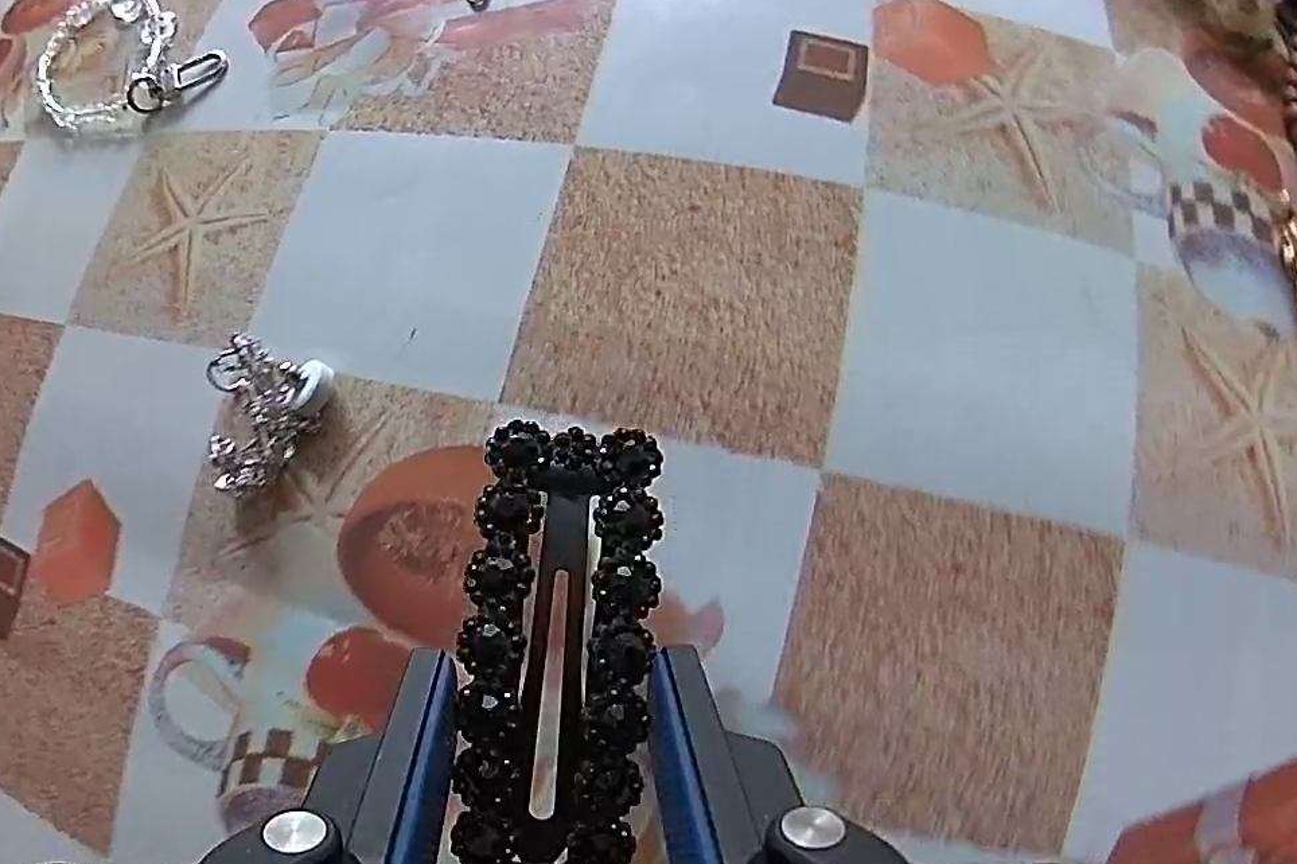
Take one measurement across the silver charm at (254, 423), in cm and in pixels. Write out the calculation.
Physical size ~ 3.2 cm
Edge pixels: (228, 494), (278, 358)
Size in pixels = sqrt((278 - 228)**2 + (494 - 358)**2) = 145 px
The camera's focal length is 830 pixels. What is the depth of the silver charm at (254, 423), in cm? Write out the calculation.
Distance = focal length * physical size / size in pixels = 830 * 3.2 / 145 = 18.3 cm
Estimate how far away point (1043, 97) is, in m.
0.158
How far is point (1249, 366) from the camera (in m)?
0.134
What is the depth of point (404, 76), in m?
0.196
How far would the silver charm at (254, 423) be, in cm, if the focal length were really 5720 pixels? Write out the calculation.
Distance = focal length * physical size / size in pixels = 5720 * 3.2 / 145 = 126.2 cm
